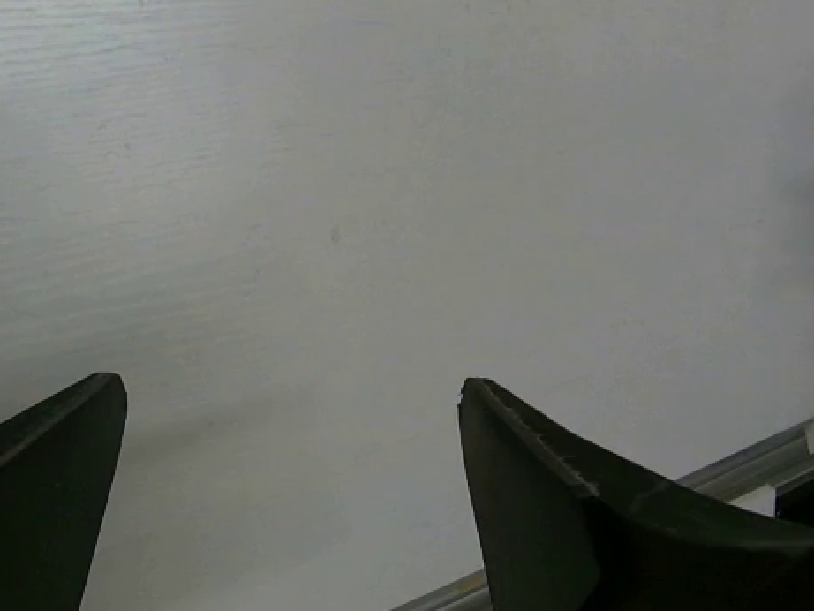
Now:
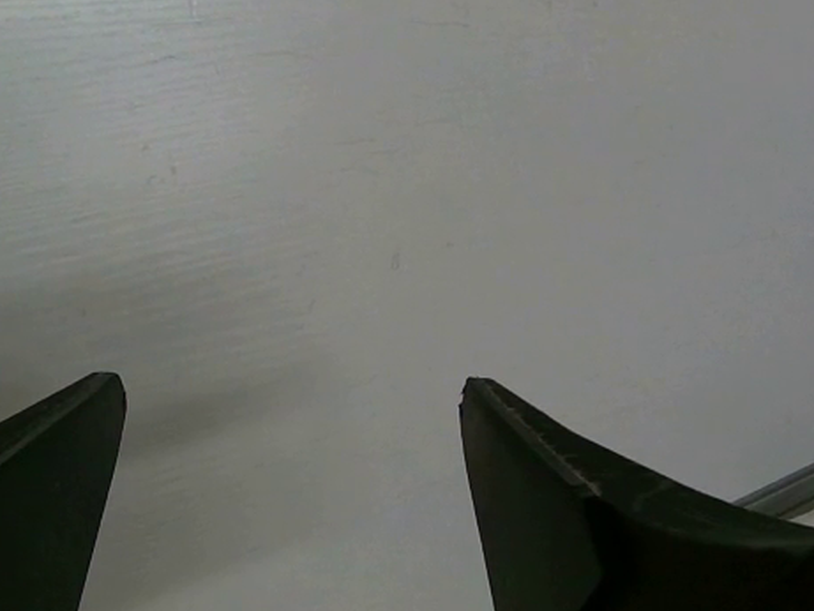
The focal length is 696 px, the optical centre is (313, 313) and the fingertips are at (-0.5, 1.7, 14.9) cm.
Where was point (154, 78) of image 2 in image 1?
[110, 65]
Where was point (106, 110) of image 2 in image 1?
[71, 95]
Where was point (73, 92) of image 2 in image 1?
[38, 75]
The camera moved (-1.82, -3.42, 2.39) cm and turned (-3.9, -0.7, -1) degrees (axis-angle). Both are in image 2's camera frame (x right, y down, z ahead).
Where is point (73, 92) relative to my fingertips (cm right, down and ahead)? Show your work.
Same point in image 1: (38, 75)
Lens distortion: small
Corrected for the turn = (38, 75) rotated by (3.9, 0.7, 1) degrees = (45, 17)
Shift in y = 17 − 92 = -75 px
Pixels from centre = 17 − 313 = -296 px
Depth = (focal length × move down − pixels from centre × move ahead) ÷ shift = (696 × (-3.42) − (-296) × 2.39) ÷ (-75) = (-2380.32 − (-707.44)) ÷ (-75) = -1672.88 ÷ (-75) = 22.3 cm
Right of the camera ≈ -7.8 cm
Down from the camera ≈ -7.2 cm
Offset = (right, down, depth) − fingertips = (-7.8, -7.2, 22.3) − (-0.5, 1.7, 14.9) = (-7.3, -8.9, 7.4) cm
Would closing now pinch that exact spot? no
